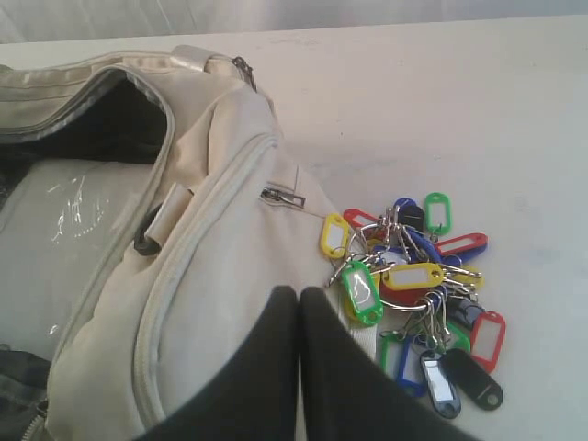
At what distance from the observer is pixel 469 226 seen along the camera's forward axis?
414mm

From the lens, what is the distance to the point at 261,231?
1.177ft

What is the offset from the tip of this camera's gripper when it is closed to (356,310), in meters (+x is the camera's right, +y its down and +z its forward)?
(0.045, 0.047, 0.216)

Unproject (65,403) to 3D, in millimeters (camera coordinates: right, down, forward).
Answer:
(-95, 84, 191)

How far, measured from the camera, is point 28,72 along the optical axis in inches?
17.70

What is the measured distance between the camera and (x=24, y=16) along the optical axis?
933 millimetres

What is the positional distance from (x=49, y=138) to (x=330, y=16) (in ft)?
1.450

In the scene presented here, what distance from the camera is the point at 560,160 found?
43.9cm

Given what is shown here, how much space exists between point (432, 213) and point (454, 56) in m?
0.243

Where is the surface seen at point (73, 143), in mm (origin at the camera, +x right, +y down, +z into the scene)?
(-216, -57, 447)

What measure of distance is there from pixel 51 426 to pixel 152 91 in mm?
225

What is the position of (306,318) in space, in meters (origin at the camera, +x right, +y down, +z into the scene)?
(0.003, 0.025, 0.099)

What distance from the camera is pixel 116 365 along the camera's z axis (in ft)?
0.629

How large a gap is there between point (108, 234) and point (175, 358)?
231 millimetres

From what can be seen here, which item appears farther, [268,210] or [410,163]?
[410,163]

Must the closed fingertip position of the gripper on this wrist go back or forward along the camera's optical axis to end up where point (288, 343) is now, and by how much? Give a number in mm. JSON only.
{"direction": "back", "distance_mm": 31}

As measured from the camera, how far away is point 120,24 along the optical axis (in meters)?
0.875

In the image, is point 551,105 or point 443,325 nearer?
point 443,325

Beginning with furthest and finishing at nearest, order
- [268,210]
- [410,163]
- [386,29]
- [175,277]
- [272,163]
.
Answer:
[386,29], [410,163], [268,210], [272,163], [175,277]

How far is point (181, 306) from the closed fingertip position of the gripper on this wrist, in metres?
0.111

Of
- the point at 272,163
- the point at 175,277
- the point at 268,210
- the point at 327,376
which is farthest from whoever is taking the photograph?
the point at 268,210

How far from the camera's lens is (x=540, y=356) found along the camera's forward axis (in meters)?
0.337

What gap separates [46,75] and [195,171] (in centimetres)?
25.3

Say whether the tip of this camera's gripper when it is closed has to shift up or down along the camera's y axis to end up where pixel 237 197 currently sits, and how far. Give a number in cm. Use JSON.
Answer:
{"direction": "up", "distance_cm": 3.6}

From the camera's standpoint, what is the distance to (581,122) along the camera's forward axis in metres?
0.463

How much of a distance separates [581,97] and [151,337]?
0.493m

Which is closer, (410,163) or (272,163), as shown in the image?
(272,163)
